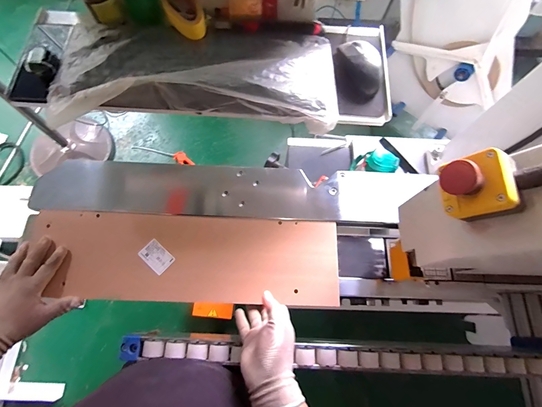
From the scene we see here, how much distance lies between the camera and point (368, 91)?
49.5cm

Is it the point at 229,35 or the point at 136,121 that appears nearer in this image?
the point at 229,35

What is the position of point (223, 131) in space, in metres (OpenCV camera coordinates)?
(-0.273, -0.414, 1.644)

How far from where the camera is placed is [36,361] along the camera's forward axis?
4.175 feet

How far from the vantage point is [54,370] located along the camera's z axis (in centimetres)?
127.4

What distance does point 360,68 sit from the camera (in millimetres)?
476

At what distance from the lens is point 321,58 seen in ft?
1.581

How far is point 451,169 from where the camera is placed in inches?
12.53

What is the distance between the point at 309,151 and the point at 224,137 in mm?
782

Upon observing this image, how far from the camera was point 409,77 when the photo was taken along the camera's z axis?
5.067 ft

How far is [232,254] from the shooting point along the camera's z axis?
540 millimetres

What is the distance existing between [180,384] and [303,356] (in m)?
0.229

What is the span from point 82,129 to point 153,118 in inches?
15.58

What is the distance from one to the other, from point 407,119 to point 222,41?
1.492m

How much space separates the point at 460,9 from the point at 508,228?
123.3 cm

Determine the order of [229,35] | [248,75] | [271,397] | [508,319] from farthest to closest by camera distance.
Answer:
[508,319], [229,35], [248,75], [271,397]

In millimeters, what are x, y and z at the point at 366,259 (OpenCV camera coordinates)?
(190, 112, 567)

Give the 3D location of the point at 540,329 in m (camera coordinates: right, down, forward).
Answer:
(0.618, 0.289, 0.655)

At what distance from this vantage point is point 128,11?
50.7 centimetres

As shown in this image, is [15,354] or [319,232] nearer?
[319,232]

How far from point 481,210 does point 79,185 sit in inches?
27.05

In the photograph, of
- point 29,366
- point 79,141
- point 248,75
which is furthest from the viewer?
point 79,141

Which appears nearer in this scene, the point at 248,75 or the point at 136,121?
the point at 248,75
